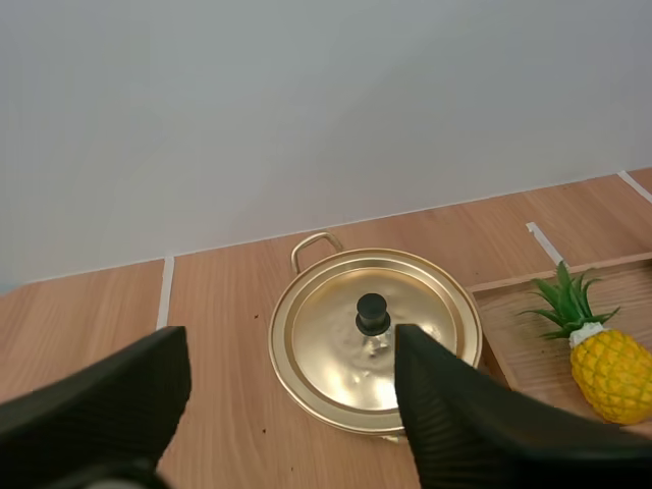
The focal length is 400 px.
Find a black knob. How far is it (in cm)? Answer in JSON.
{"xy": [372, 320], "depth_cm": 30.1}
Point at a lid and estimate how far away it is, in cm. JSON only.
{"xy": [336, 318], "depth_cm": 33.1}
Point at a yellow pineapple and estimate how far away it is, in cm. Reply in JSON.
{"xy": [612, 366], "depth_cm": 29.3}
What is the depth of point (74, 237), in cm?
46.0
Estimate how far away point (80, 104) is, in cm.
35.2
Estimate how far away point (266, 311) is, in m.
0.433
